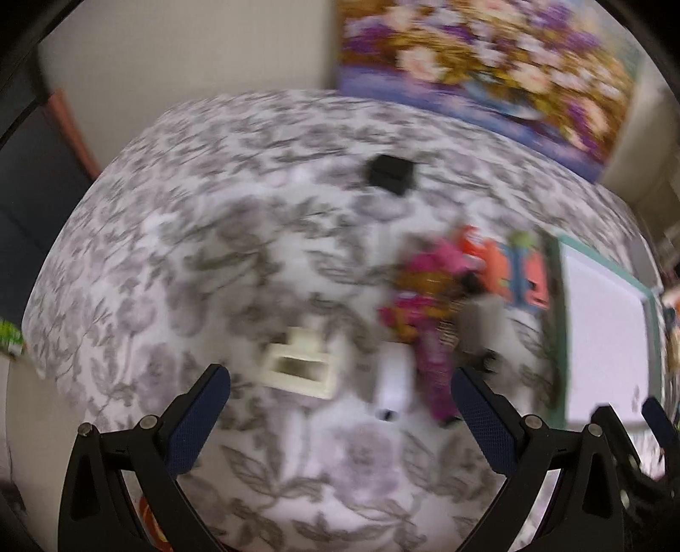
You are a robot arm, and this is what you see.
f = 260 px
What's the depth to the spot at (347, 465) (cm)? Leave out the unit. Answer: 18.5
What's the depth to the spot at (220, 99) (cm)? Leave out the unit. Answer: 48.8
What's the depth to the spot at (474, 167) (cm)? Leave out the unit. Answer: 32.1
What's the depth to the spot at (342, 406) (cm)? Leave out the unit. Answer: 20.8
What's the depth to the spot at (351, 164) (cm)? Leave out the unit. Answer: 32.8
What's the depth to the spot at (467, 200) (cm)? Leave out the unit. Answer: 29.7
